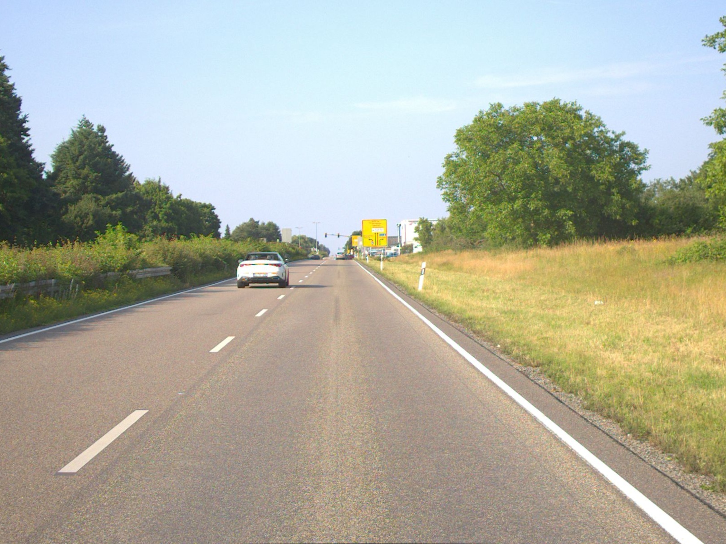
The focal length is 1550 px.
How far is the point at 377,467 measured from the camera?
10.8m

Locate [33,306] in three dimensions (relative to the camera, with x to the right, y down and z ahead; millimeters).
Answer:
(-6206, 644, 29304)

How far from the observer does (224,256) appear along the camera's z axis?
255ft

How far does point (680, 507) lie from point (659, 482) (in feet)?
3.21

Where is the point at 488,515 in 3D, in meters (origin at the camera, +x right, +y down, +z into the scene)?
(0.72, 1.39, 8.95)

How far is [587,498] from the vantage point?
31.4ft

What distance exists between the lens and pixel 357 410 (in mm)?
14657

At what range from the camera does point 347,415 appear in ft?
46.4

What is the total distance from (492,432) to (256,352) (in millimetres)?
9747

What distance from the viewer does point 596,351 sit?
22.4m

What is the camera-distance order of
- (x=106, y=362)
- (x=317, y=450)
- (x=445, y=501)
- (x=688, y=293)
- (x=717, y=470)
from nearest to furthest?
(x=445, y=501) < (x=717, y=470) < (x=317, y=450) < (x=106, y=362) < (x=688, y=293)

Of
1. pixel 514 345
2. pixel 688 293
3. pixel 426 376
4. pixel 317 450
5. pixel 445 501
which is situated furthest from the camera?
pixel 688 293

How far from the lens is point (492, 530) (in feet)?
27.7

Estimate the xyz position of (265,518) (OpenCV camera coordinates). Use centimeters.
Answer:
(-55, 138, 878)

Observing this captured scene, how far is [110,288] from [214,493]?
33311 millimetres

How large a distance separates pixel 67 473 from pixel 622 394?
7.52m

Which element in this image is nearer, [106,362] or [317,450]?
[317,450]

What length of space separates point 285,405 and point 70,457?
4039mm

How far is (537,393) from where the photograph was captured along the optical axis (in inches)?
644

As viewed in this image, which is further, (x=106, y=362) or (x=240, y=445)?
(x=106, y=362)

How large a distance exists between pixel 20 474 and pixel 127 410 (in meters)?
3.99

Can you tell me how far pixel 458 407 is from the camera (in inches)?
583

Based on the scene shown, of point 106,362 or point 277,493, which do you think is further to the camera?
point 106,362
